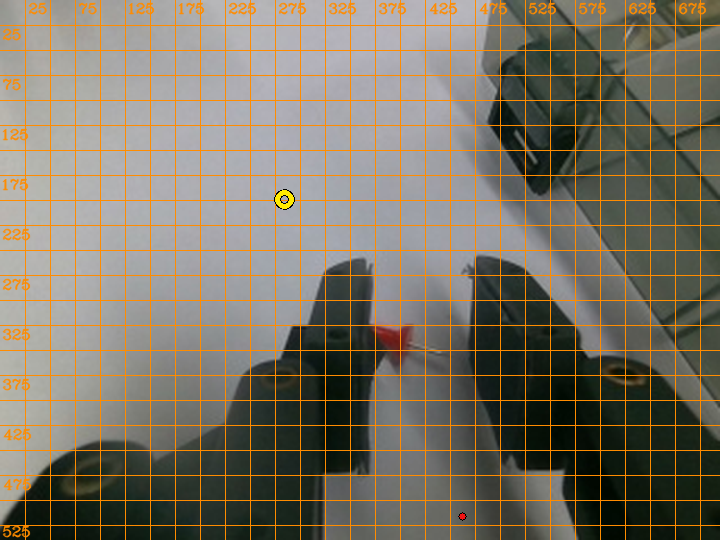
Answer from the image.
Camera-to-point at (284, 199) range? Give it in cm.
The camera is separated from the point at (284, 199) by 14.1 cm.
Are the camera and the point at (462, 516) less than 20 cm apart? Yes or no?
Yes.
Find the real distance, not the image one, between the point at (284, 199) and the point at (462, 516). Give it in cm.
The distance from the point at (284, 199) to the point at (462, 516) is 9.3 cm.
